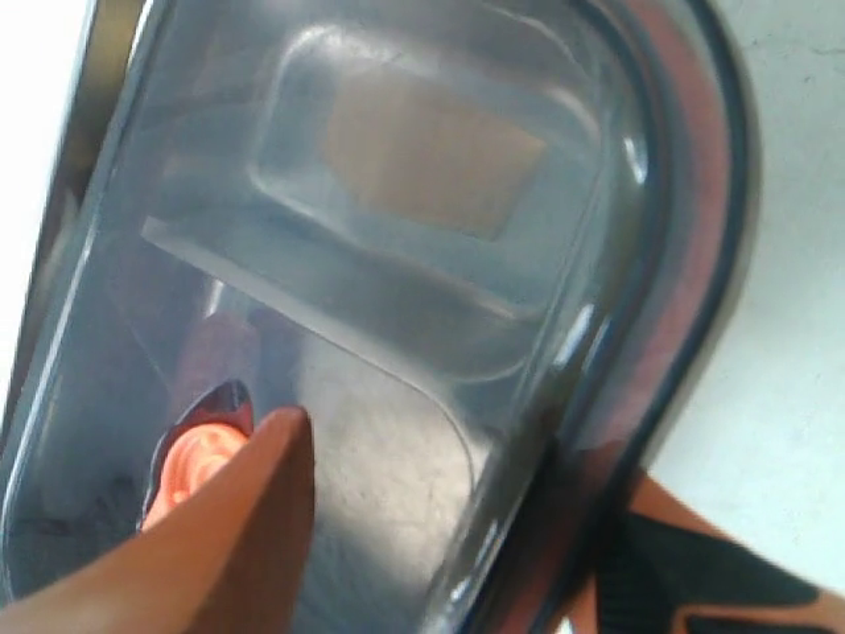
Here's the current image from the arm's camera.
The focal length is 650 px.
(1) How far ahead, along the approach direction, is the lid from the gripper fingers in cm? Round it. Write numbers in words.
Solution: Ten centimetres
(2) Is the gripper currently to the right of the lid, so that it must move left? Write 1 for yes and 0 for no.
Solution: 1
